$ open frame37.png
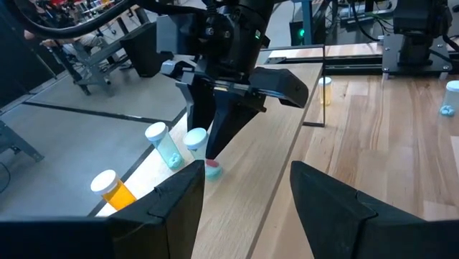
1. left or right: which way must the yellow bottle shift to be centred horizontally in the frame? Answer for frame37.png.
right
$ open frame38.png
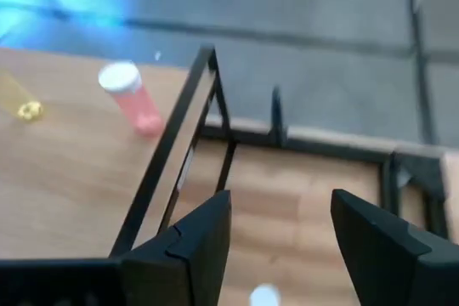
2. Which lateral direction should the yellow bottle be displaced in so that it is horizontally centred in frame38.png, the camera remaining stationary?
right
